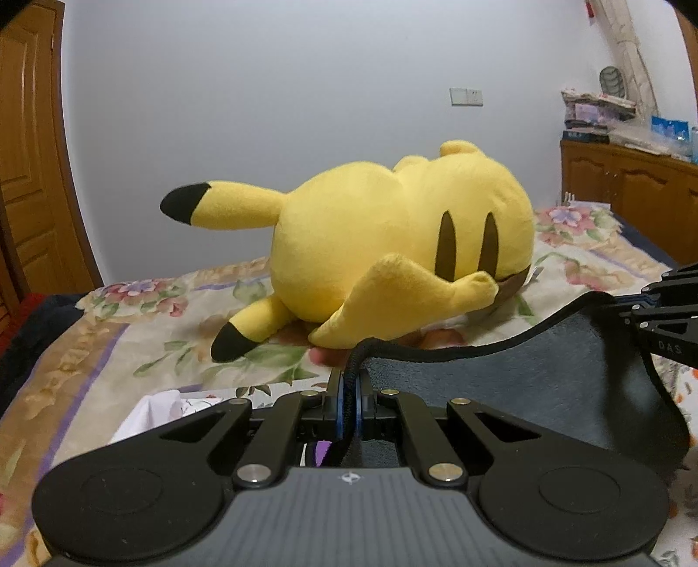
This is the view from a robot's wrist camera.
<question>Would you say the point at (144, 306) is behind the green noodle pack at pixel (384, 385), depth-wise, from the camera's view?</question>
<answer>not in frame</answer>
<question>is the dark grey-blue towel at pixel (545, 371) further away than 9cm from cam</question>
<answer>yep</answer>
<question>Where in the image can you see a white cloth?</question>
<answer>(153, 415)</answer>
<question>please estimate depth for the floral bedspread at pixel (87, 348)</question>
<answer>41.5cm</answer>
